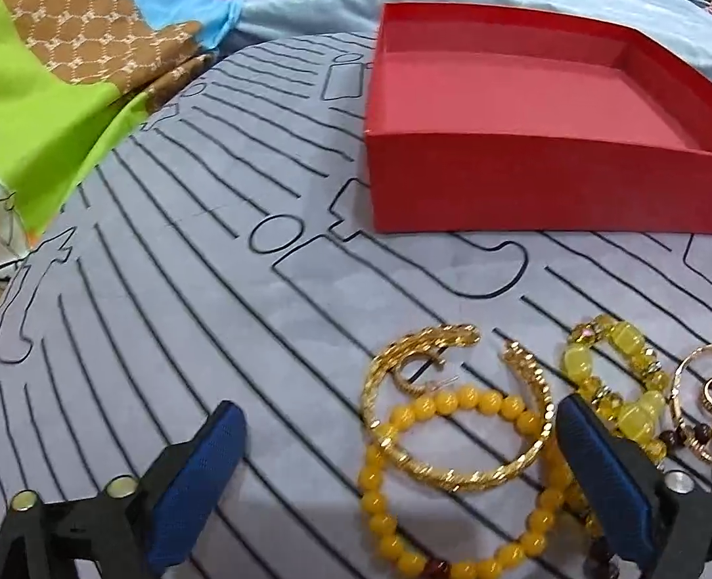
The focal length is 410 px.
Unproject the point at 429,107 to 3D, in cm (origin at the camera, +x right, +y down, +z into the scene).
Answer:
(4.5, -11.6, 23.7)

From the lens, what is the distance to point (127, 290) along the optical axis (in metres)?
0.169

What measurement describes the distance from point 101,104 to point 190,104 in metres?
0.088

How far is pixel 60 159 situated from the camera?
0.845 ft

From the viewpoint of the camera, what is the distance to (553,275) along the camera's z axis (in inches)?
5.84

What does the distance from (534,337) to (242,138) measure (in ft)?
0.684

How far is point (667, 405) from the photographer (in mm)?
108

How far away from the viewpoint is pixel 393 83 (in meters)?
0.263

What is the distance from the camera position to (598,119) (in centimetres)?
22.1

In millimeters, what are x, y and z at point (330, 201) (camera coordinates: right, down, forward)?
(-12, -42, 190)

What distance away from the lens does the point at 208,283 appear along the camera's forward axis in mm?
166

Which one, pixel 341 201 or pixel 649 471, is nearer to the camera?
pixel 649 471

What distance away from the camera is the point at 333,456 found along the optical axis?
0.118 meters

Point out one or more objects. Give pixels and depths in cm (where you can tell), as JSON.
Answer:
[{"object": "orange bead bracelet", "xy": [377, 509]}, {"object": "red box", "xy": [528, 187], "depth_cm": 14.0}, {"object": "rose-gold bangle", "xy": [686, 384]}, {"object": "gold bangle", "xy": [462, 480]}, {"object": "yellow chunky bracelet", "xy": [626, 378]}]

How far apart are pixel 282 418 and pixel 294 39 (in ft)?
1.308

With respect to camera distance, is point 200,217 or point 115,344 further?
point 200,217

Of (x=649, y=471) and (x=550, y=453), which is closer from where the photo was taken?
(x=649, y=471)

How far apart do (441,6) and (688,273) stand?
276 millimetres
